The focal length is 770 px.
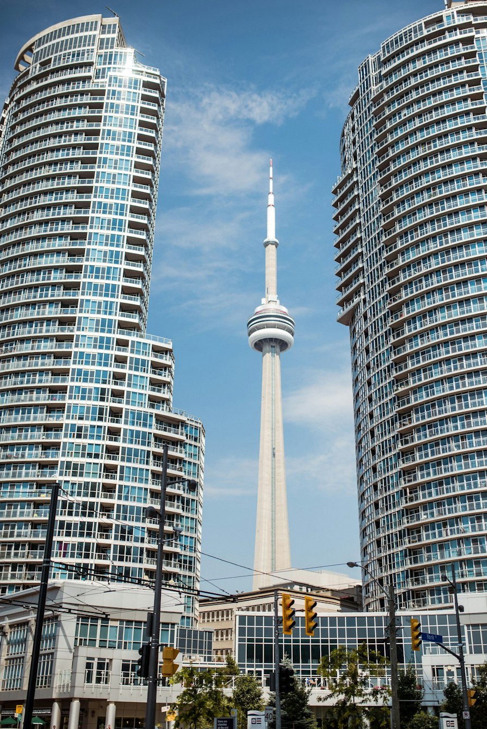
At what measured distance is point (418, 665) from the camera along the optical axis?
7928 centimetres

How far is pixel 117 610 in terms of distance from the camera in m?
69.2

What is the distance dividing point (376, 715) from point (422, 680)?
2898cm

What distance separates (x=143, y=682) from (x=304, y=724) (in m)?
14.6

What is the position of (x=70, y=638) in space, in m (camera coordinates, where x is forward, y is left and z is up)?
(66.65, 14.97, -23.74)

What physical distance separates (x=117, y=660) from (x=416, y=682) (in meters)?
28.6

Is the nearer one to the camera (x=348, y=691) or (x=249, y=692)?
(x=348, y=691)

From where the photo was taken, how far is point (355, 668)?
167ft

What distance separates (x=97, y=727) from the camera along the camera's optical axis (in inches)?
2627

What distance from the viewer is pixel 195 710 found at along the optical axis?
2124 inches

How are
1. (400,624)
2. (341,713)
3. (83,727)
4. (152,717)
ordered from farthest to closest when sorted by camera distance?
(400,624), (83,727), (341,713), (152,717)

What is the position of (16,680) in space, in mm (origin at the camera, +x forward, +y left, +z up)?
(69882, 20583, -28625)

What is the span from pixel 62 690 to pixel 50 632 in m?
5.60

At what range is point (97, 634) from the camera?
6800 cm

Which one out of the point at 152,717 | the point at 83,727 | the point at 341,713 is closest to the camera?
the point at 152,717

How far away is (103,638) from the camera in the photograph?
6806cm

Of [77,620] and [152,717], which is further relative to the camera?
[77,620]

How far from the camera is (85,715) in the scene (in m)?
66.5

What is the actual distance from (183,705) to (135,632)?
16.2m

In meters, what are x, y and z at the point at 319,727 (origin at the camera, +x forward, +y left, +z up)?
(74.14, -7.33, -35.08)

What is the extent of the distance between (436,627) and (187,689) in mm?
34614

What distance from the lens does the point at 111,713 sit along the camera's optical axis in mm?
64623

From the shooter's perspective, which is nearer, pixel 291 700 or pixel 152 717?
pixel 152 717
